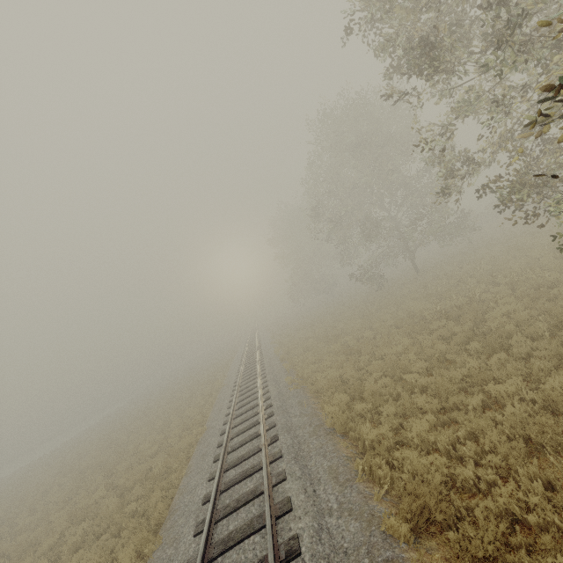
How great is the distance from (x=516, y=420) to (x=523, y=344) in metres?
3.20

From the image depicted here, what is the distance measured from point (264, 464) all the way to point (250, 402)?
684 centimetres

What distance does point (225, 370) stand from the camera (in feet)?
101

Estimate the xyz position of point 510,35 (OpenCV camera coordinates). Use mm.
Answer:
(4121, -4422, 5062)

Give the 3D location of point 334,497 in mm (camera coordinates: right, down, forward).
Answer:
(1116, 4528, 5902)

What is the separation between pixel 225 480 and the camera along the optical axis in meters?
8.38

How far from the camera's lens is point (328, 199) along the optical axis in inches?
1203

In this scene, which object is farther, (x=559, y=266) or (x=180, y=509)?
(x=559, y=266)

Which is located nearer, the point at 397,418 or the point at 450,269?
the point at 397,418

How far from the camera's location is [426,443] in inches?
255

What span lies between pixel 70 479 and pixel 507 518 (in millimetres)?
24456

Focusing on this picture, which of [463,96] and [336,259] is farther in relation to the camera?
[336,259]

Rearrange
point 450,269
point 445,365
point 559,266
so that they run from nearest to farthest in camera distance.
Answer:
point 445,365, point 559,266, point 450,269

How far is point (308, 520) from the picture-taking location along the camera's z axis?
5500 millimetres

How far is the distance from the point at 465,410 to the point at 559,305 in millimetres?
5865

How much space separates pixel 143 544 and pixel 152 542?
0.72 ft

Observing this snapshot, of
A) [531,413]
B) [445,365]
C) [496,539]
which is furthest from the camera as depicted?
[445,365]

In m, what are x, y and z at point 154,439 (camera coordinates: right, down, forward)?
(-8.20, 10.18, 18.16)

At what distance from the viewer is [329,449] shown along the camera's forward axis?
7.58m

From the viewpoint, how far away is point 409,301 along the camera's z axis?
19188 mm

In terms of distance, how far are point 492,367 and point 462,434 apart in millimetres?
2743

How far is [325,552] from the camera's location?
4.73m

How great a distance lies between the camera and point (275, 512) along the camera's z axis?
19.7 ft
